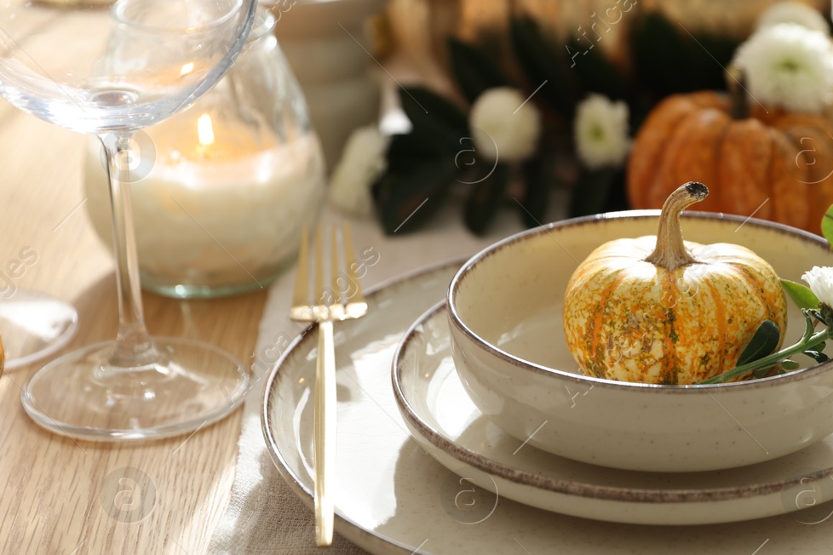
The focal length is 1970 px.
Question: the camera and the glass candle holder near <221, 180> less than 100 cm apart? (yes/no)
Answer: yes

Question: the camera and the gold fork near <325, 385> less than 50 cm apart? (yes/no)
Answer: no

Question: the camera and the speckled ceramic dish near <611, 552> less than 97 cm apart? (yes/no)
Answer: yes

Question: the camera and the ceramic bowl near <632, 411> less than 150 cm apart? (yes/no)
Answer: yes

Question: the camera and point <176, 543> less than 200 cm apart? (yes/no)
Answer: yes

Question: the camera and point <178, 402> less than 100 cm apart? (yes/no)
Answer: yes

